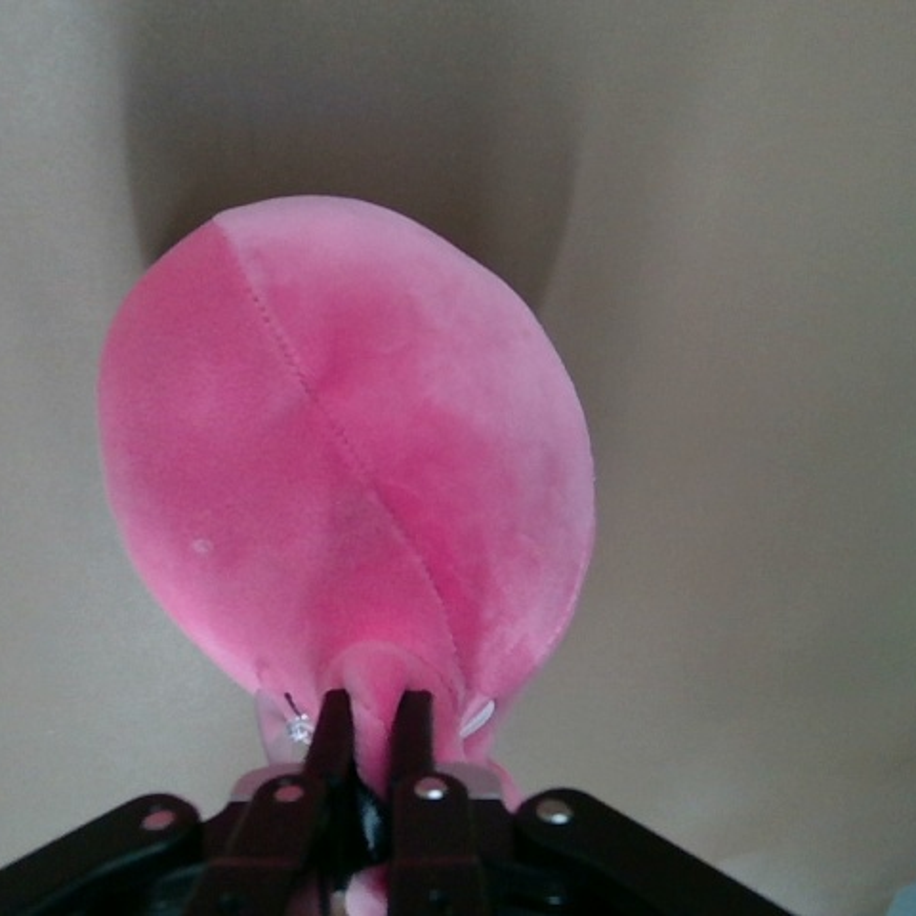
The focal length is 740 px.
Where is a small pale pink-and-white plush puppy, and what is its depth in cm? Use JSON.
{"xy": [342, 430], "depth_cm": 16.5}
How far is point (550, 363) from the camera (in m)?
0.192
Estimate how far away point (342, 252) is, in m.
0.183
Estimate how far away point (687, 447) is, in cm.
38.4
